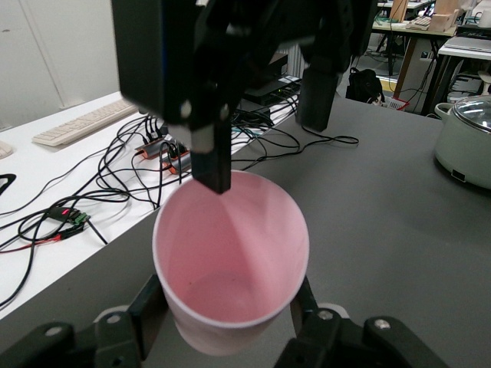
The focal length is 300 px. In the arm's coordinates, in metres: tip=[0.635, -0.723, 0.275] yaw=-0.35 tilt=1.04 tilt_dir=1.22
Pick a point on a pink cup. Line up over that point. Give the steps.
Pink cup: at (231, 251)
Where the gripper would land: (231, 318)
Offset right in the image: about 0.000 m
Offset up in the image: about 0.029 m
Image right, in the arm's axes = (cos(yaw), sin(yaw)) = (cos(-0.35), sin(-0.35)) = (0.939, -0.343)
Image up, in the arm's axes = (-sin(yaw), cos(yaw)) = (0.343, 0.939)
Move = offset right * image right + offset up * image up = 0.000 * (0.939, -0.343) + 0.029 * (0.343, 0.939) = (0.010, 0.027) m
Goal = tip + move = (0.635, -0.723) + (0.010, 0.027) = (0.645, -0.696) m
Distance to move = sqrt(0.010^2 + 0.027^2) = 0.029 m
Lined up before moving (within 0.02 m)? 0.029 >= 0.02, so no
